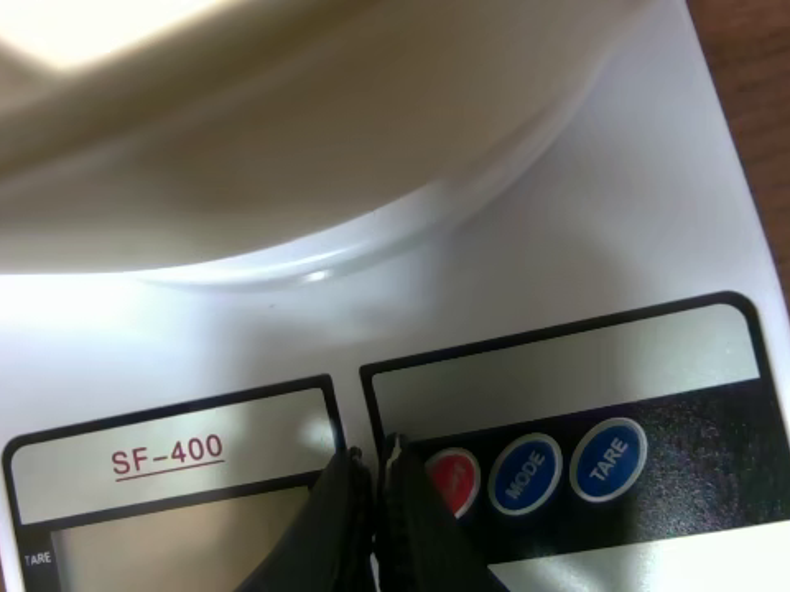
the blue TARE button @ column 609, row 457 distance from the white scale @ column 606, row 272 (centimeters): 3
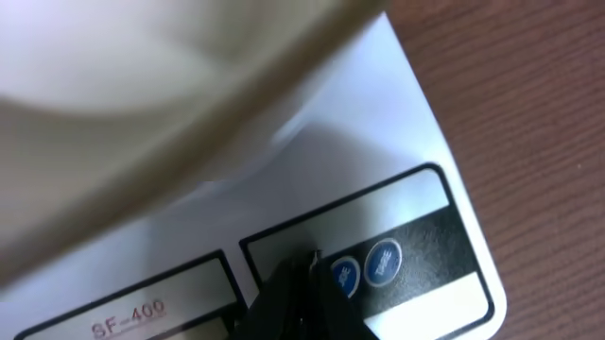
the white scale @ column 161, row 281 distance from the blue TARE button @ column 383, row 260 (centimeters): 7
